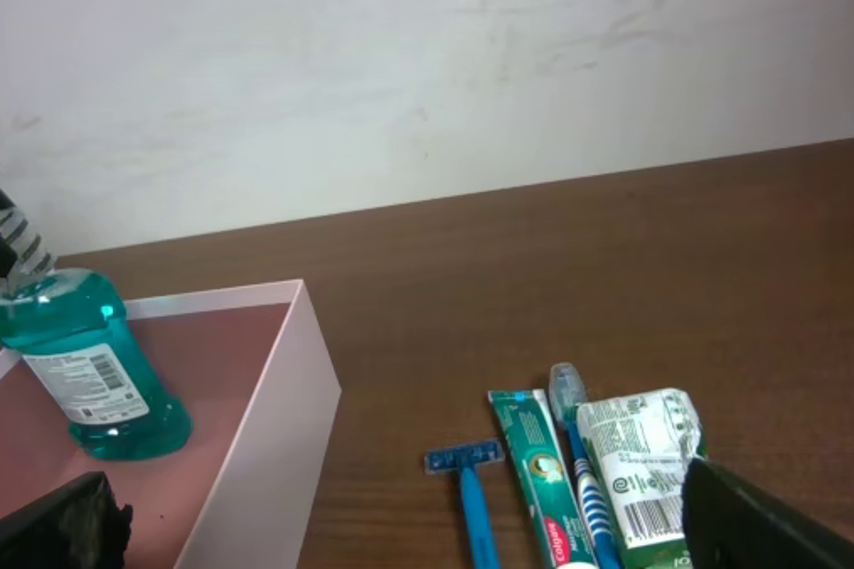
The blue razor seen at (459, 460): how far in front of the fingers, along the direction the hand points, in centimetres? 16.2 centimeters.
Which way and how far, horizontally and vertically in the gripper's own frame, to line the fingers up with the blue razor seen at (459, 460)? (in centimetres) Right 4.3 centimeters / down 13.0 centimeters.
